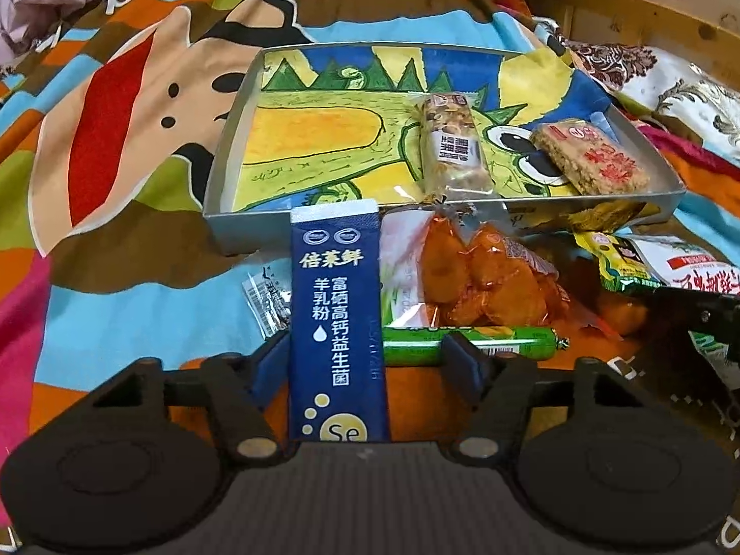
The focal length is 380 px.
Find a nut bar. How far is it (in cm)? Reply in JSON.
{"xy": [454, 148], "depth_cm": 24.1}
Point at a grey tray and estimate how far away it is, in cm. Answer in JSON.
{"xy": [244, 117], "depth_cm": 29.4}
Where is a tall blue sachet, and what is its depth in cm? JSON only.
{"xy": [338, 316], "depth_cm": 15.2}
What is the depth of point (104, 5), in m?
0.369
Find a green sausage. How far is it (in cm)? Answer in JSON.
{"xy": [493, 340], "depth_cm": 16.5}
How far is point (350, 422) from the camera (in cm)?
12.4
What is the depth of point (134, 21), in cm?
32.1
